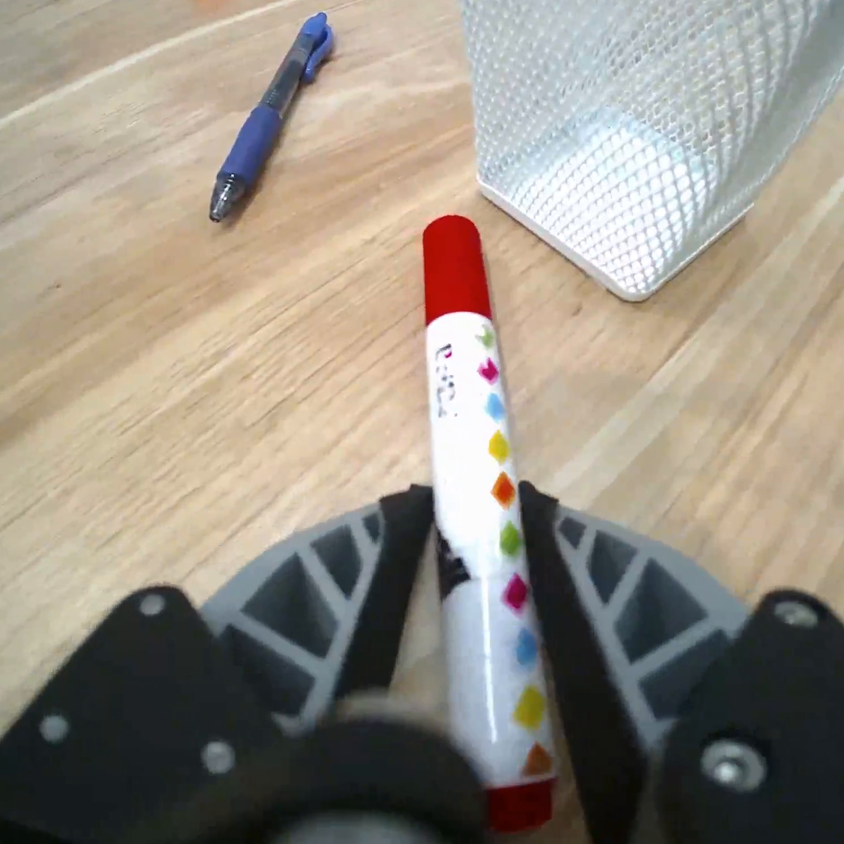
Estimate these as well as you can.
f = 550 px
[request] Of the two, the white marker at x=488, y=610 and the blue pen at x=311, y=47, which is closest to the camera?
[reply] white marker
